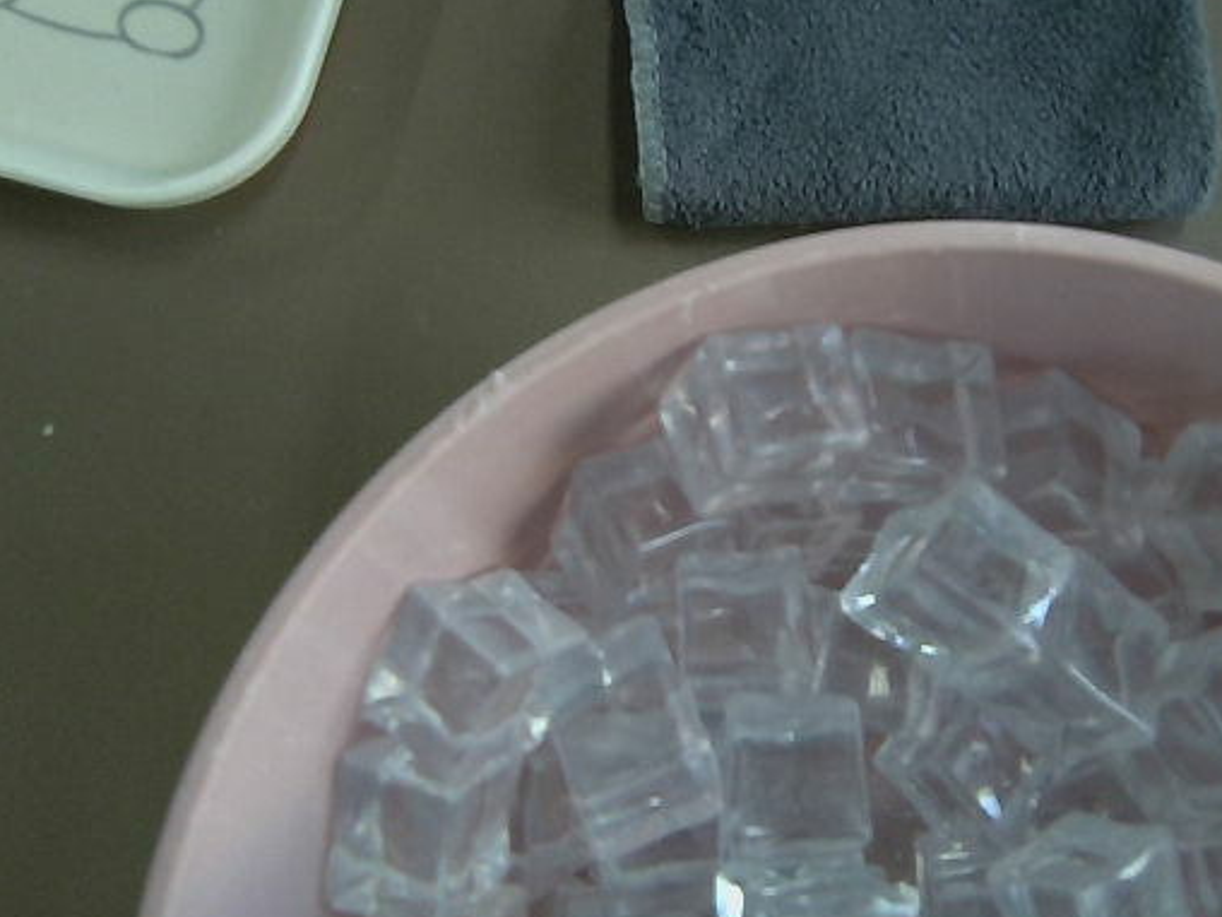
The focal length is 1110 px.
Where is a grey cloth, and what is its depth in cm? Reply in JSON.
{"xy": [896, 15], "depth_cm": 23.8}
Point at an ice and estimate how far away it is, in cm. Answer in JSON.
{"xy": [1088, 894], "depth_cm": 16.4}
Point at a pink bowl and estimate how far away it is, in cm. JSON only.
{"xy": [1179, 335], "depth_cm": 16.0}
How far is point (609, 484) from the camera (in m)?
0.169
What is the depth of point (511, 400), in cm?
15.2
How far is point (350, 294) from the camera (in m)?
0.236
